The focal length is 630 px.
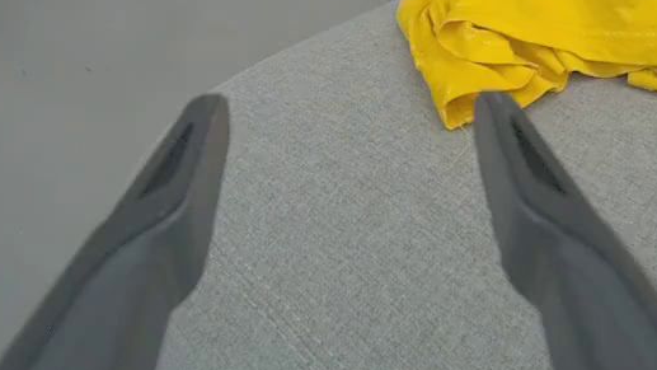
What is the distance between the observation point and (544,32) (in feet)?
1.085

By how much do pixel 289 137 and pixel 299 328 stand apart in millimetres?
106

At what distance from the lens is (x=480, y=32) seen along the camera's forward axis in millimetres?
326

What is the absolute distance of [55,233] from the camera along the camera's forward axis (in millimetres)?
744

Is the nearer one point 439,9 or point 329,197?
point 329,197

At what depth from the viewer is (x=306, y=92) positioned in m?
0.354

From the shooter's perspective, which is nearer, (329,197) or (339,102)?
(329,197)

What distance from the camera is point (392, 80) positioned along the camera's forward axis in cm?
35.4

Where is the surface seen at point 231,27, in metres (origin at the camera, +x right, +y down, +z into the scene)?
(-0.171, -0.281, 1.076)

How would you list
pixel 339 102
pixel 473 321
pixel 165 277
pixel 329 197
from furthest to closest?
pixel 339 102, pixel 329 197, pixel 473 321, pixel 165 277

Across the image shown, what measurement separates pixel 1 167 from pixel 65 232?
0.506 ft

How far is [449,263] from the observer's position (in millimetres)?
266

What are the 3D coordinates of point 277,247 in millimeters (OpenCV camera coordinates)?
(-22, 26, 285)

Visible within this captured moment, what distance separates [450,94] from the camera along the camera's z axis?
1.024 feet

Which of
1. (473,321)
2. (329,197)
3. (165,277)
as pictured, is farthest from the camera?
(329,197)

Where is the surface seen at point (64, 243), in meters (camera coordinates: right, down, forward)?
(-0.303, 0.065, 0.734)

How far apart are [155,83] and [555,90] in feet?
2.440

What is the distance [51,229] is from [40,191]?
0.067 meters

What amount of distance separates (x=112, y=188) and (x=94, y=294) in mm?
763

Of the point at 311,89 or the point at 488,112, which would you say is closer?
the point at 488,112

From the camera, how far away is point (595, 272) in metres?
0.075

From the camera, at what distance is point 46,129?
867mm

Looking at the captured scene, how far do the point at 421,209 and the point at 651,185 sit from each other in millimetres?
106
